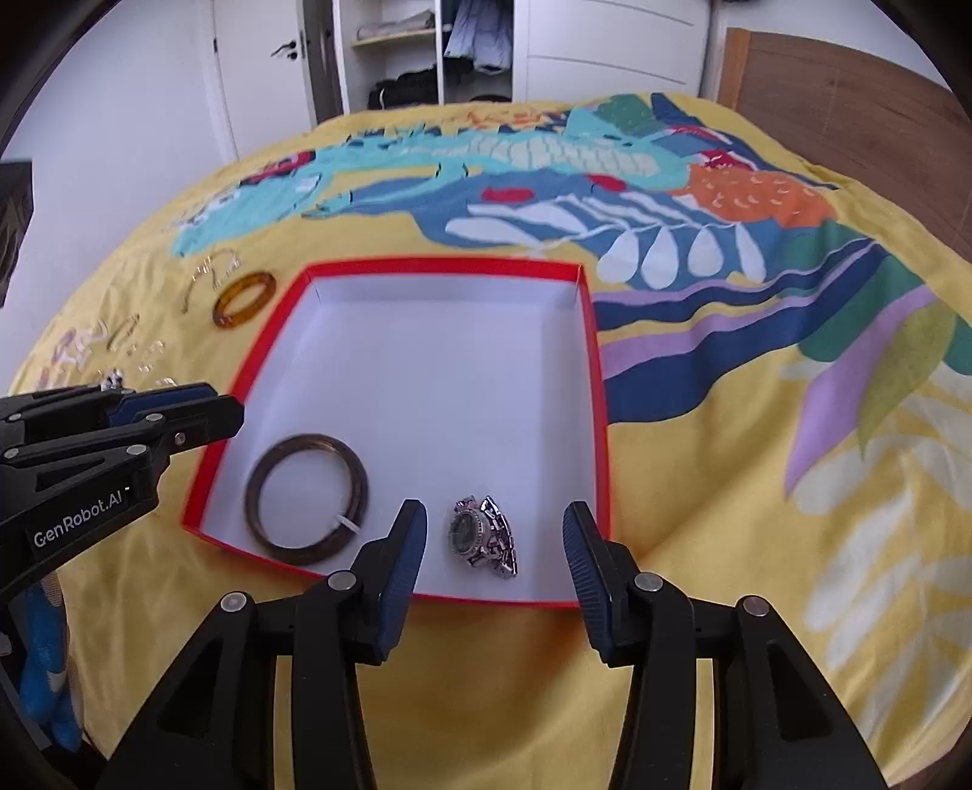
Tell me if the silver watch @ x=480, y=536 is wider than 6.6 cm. No.
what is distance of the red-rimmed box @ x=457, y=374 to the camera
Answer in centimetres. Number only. 23.0
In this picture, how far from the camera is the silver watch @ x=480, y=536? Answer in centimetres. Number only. 15.8
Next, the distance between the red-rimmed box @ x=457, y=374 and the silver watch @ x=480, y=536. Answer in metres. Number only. 0.108
